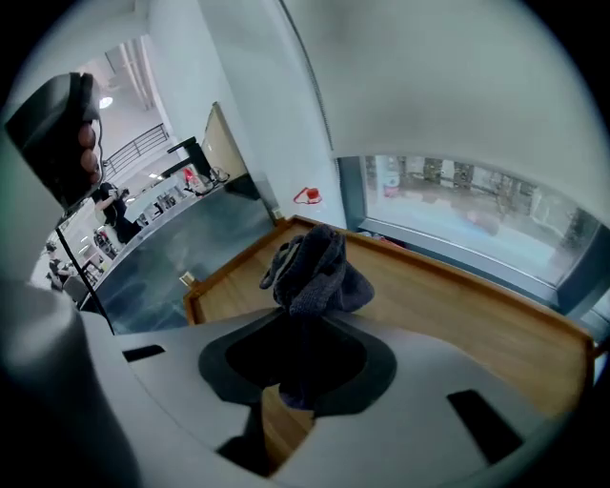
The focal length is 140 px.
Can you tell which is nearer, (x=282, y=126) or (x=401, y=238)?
(x=282, y=126)

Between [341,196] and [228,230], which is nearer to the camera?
[228,230]

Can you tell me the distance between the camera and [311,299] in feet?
0.29

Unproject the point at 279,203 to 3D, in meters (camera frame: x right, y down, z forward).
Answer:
(-0.061, -0.090, 0.352)

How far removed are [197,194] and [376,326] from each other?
13.22 inches

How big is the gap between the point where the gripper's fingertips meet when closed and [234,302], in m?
0.15

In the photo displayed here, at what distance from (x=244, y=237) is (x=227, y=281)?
0.362ft

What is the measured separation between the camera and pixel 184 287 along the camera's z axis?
0.813 ft

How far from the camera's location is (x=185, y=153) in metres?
0.34

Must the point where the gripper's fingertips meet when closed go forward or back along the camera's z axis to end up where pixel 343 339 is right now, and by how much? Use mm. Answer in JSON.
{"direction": "back", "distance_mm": 38}

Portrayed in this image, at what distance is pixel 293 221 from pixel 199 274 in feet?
0.79

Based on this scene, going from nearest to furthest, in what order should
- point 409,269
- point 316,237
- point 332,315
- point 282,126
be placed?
point 332,315 → point 316,237 → point 409,269 → point 282,126

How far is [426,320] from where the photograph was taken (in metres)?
0.12

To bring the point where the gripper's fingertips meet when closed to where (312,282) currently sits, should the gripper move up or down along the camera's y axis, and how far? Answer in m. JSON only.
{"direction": "up", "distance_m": 0.023}

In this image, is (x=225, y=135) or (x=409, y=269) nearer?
(x=409, y=269)

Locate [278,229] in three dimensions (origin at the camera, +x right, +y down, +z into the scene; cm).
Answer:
(-5.6, -2.2, 31.4)

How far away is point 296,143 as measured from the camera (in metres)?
0.33

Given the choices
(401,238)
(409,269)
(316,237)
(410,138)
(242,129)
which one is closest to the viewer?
(316,237)

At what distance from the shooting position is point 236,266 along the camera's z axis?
0.26 meters

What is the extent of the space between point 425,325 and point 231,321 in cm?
18.8

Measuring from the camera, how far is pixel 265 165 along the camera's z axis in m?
0.30

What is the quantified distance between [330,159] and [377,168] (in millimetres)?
313

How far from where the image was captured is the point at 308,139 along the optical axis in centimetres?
34.2

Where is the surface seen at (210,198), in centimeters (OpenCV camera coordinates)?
(-18.2, -7.9, 24.4)

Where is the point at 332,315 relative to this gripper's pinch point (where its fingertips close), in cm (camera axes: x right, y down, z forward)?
(2.5, -0.5, -2.4)

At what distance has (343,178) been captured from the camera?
45.0 cm

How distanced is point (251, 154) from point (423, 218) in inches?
28.42
